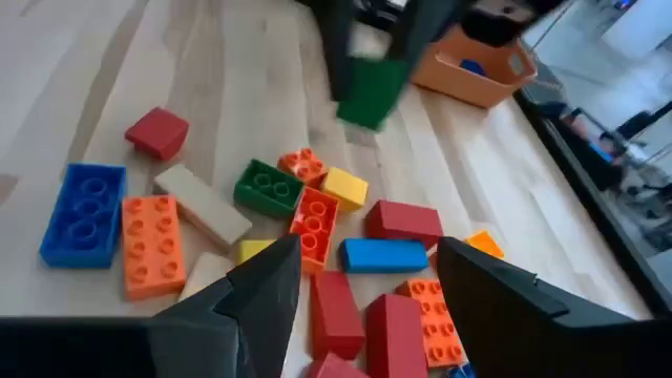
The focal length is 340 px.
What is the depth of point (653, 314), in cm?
38.8
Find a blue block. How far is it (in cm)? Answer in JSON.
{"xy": [80, 239], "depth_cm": 19.2}
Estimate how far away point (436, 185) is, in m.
0.382
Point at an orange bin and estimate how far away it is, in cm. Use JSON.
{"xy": [507, 63], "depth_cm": 54.5}
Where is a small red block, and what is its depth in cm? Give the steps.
Pixel: (337, 321)
Edges: (312, 316), (358, 314)
Size in pixels = sqrt((358 - 312)^2 + (316 - 314)^2) = 46 px
Real size: about 3.2 cm
Distance = focal length * real size / size in pixels = 340 * 3.2 / 46 = 23.7 cm
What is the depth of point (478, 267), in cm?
8.1
